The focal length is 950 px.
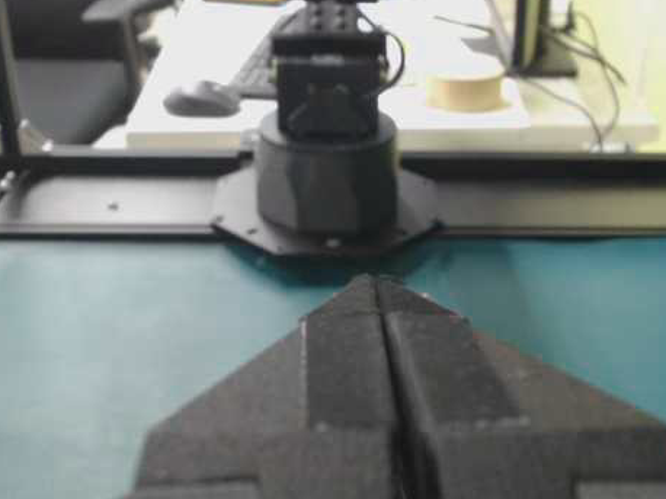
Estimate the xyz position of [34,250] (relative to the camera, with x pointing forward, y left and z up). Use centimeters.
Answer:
(65.1, 20.6, -0.1)

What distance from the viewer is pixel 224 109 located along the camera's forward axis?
0.99 m

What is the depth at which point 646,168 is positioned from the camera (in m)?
0.75

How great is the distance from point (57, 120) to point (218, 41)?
0.46m

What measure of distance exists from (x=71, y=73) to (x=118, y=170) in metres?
1.11

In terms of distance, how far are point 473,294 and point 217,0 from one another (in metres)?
0.97

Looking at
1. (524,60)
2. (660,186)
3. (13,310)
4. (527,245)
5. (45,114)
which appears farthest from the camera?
(45,114)

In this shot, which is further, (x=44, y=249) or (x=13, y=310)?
(x=44, y=249)

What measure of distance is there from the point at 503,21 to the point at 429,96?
0.21 metres

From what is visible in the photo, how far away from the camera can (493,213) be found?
2.276ft

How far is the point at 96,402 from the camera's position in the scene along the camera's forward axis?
0.50m

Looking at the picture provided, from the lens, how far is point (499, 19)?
118.5 cm

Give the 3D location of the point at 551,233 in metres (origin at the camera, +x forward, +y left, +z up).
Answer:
(0.657, -0.152, 0.011)

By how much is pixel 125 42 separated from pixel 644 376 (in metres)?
1.38

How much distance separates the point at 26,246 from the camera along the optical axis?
0.66 metres

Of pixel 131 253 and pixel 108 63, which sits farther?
pixel 108 63

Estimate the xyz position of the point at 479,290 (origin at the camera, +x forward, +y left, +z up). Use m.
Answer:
(0.589, -0.091, -0.025)

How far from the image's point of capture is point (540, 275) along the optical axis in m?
0.61

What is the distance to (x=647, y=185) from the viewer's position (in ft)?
2.43

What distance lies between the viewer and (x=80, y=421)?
0.49m

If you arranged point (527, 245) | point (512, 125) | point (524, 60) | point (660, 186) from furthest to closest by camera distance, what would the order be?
1. point (524, 60)
2. point (512, 125)
3. point (660, 186)
4. point (527, 245)

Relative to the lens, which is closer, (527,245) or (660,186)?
(527,245)

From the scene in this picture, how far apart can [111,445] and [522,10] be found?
794mm
